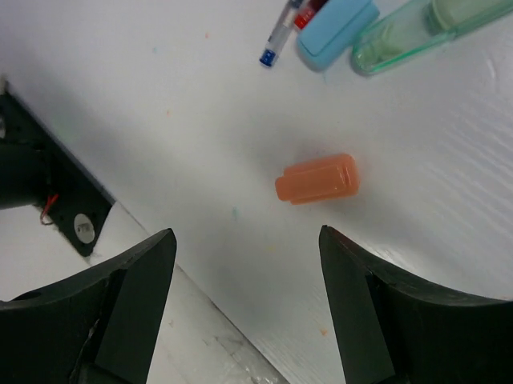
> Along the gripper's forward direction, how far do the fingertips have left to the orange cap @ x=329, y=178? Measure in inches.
1.4 inches.
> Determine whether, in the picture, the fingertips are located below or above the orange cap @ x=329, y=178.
Below.
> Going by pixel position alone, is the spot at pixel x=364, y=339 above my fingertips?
No.
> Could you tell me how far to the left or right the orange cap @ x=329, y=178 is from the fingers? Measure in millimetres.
Right by 44 millimetres.
